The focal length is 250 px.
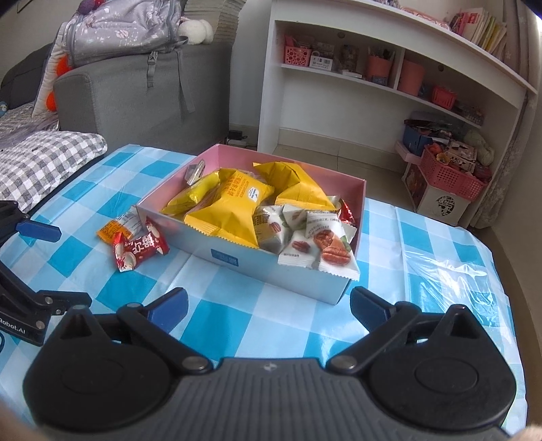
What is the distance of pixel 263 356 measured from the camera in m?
0.20

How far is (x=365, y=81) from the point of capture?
0.83 m

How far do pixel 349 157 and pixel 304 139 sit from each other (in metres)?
0.26

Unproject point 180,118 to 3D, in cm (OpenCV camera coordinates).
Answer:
(-29.6, -37.6, 75.2)

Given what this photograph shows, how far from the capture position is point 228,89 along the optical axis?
3.410 feet

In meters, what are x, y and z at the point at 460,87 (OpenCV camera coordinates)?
(0.915, -0.684, 0.787)

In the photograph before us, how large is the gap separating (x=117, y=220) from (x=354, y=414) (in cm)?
33.9

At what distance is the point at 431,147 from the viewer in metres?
0.86

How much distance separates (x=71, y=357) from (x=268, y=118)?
3.287ft

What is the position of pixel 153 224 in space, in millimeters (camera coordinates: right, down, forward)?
(-135, -8, 275)

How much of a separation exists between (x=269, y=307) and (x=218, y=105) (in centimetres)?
101.5

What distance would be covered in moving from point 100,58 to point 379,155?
1275mm

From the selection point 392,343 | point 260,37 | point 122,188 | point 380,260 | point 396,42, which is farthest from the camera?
point 260,37

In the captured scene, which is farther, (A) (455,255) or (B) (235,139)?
(B) (235,139)

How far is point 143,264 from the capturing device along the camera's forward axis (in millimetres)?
265

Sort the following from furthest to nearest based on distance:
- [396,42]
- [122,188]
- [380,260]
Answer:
[396,42], [122,188], [380,260]

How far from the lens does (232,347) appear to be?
0.670 feet

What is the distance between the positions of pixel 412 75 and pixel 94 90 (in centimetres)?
109.1

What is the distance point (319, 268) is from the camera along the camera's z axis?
20.8 cm

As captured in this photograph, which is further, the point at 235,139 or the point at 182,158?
the point at 235,139

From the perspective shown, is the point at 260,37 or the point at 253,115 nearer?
the point at 260,37

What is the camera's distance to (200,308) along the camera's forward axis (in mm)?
233

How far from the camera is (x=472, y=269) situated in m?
0.29
